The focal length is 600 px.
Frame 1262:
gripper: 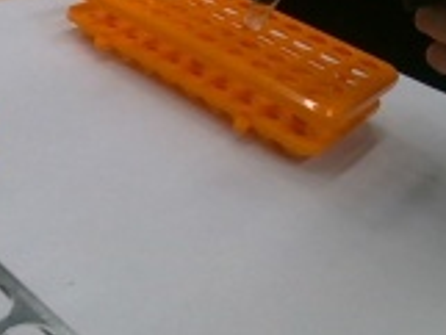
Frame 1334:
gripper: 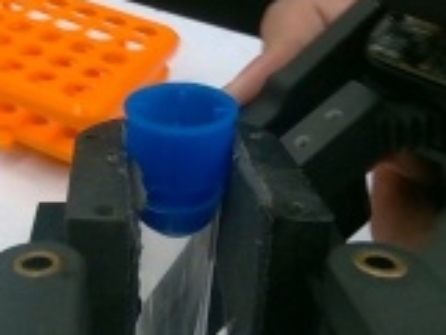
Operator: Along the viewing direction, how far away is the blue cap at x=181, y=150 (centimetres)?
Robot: 9.6 centimeters
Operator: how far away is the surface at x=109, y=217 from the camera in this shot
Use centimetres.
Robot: 7.9 centimeters
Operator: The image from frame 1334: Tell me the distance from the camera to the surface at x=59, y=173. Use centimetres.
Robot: 33.4 centimeters
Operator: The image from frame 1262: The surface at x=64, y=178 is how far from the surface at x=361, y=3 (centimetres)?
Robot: 98.3 centimeters
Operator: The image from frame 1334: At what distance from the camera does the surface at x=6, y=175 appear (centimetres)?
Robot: 32.3 centimeters
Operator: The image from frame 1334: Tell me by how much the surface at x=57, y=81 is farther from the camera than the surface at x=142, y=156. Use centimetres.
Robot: 22.1 centimeters
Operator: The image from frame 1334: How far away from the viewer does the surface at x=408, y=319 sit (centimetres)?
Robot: 6.9 centimeters
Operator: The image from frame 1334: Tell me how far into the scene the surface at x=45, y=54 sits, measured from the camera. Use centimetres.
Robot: 34.1 centimeters
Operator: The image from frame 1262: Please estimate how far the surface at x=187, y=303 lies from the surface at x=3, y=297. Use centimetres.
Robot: 12.1 centimeters
